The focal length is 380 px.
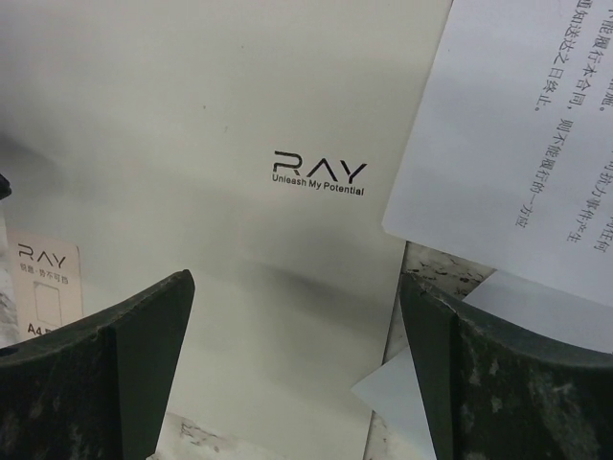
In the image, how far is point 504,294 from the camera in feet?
0.47

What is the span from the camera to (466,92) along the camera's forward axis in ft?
0.43

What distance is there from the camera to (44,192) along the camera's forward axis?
21.0 centimetres

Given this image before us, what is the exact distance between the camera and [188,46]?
162mm

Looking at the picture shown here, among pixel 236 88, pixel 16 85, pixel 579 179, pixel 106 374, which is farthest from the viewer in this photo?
pixel 16 85

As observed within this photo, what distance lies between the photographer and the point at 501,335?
0.08 meters

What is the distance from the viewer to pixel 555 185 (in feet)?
0.42

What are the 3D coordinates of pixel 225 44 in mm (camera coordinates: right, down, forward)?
(-35, -79, 156)

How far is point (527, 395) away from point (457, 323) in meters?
0.03

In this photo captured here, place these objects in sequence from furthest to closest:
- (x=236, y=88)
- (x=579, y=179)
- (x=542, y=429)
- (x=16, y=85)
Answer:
(x=16, y=85)
(x=236, y=88)
(x=579, y=179)
(x=542, y=429)

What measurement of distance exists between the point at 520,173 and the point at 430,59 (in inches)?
2.03

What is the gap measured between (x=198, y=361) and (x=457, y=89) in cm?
18.2

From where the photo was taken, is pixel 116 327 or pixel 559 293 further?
pixel 559 293

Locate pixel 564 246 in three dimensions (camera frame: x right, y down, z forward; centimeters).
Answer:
(9.1, 0.5, 13.2)

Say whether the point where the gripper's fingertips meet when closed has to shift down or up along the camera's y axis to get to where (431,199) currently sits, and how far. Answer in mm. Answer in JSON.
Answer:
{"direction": "up", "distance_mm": 32}

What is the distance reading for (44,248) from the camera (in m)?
0.22

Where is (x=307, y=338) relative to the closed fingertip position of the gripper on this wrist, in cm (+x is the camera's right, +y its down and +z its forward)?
(0.5, 3.1, 3.0)

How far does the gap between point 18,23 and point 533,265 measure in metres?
0.26

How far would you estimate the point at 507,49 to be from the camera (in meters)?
0.12

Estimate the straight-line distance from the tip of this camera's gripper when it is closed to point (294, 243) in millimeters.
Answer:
24

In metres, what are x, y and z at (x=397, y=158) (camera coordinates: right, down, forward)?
(0.034, -0.029, 0.145)

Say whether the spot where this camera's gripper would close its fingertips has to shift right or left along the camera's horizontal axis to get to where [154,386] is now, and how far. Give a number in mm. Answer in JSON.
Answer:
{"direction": "left", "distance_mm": 41}

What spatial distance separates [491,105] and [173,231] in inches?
5.92

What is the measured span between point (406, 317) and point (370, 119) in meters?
0.08

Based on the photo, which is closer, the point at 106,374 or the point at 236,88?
the point at 106,374

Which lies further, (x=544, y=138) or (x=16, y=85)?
(x=16, y=85)

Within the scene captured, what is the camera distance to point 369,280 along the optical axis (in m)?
0.16
